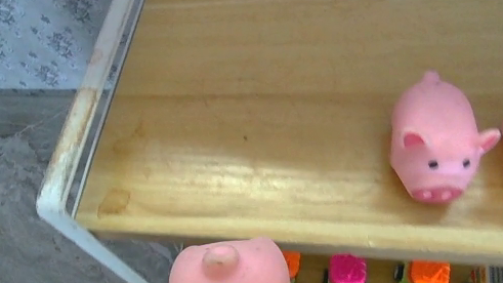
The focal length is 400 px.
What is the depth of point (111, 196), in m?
0.18
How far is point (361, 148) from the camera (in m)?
0.17
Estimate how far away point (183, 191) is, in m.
0.17
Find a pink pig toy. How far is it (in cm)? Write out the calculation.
Location: (437, 143)
Edges: (397, 102), (471, 180)
Apparent size = √((471 - 397)² + (180 - 102)²) = 108 px
Physical size ≈ 4.0 cm
Distance from the camera = focal length × physical size / apparent size = 400 × 4.0 / 108 = 14.8 cm
